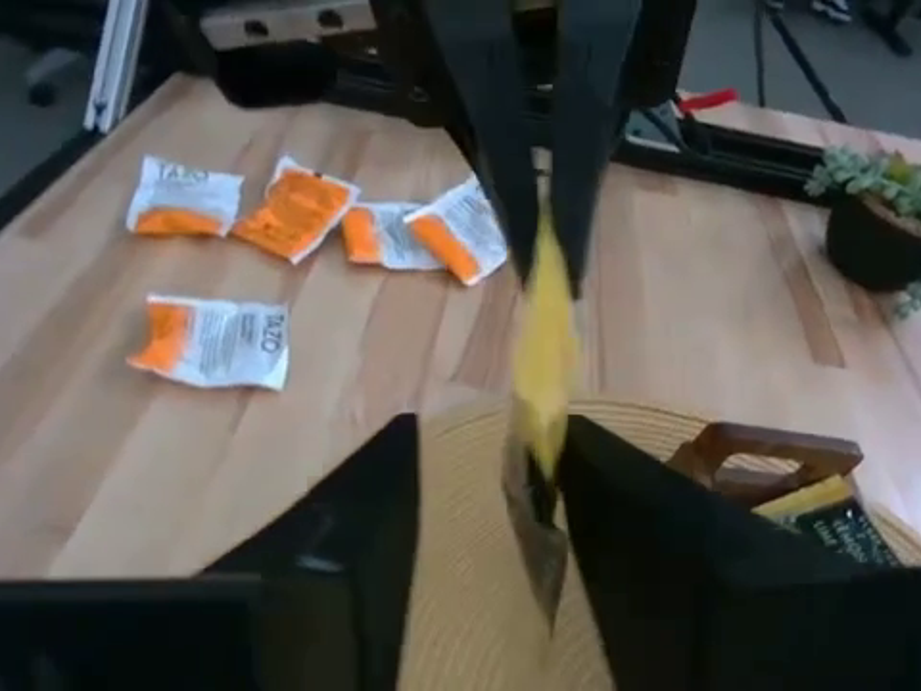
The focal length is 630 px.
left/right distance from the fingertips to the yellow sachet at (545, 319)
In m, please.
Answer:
right: 0.006 m
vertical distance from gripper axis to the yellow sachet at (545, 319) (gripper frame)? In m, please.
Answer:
up: 0.023 m
